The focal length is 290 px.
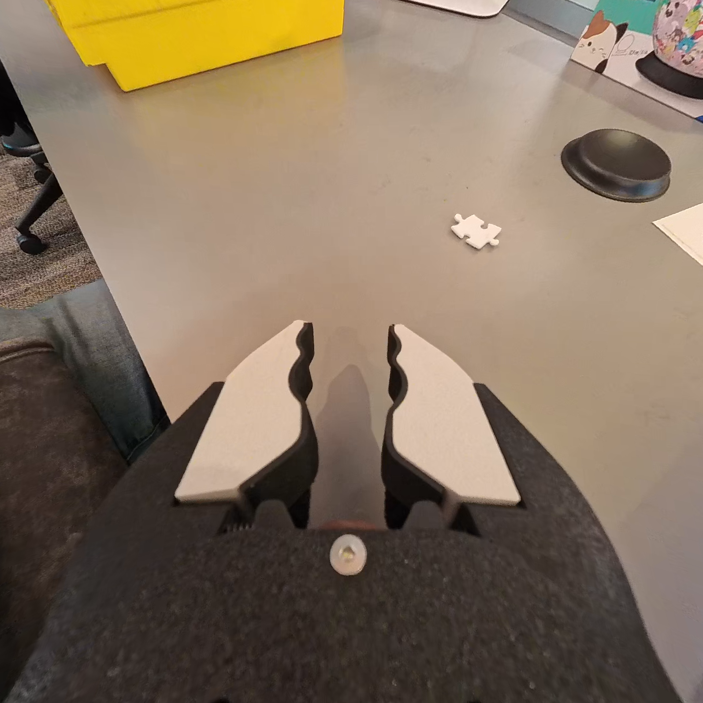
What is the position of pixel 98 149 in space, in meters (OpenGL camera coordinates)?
(-0.224, 0.179, -0.262)

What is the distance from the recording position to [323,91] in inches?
12.28

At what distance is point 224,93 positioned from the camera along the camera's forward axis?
1.001 feet

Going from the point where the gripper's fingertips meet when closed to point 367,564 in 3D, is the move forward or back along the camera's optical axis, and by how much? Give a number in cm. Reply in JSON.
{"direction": "back", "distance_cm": 9.5}

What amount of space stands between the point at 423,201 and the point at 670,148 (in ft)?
0.845

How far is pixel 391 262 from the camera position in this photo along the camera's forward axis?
216mm

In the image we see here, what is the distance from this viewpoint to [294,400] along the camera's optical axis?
85 mm

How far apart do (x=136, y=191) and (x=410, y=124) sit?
256 mm

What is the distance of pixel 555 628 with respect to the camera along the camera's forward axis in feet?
0.137

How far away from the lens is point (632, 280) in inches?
8.38

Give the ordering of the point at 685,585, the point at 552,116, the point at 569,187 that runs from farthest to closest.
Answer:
the point at 552,116 > the point at 569,187 > the point at 685,585

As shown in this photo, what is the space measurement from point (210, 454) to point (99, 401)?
0.932ft

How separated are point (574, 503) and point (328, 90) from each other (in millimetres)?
403

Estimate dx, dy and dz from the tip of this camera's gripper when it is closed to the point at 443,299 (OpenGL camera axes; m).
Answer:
(0.064, 0.025, -0.060)

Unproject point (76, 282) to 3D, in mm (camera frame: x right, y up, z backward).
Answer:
(-945, 236, -1015)

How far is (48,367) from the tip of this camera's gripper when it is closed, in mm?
256

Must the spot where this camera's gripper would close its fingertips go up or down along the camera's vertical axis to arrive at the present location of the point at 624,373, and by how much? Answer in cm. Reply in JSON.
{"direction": "down", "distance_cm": 2.4}

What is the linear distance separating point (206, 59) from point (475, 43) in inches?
12.64

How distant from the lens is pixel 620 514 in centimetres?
14.8

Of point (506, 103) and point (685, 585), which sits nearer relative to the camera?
point (685, 585)

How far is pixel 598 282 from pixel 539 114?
8.40 inches

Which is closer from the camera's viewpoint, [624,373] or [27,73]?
[624,373]

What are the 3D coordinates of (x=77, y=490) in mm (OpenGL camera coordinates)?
(-182, -92, -196)

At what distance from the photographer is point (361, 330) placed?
19.1 cm

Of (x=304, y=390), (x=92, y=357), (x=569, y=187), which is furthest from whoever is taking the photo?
(x=92, y=357)

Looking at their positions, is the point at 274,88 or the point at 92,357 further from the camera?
the point at 274,88

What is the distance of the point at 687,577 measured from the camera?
0.138 m
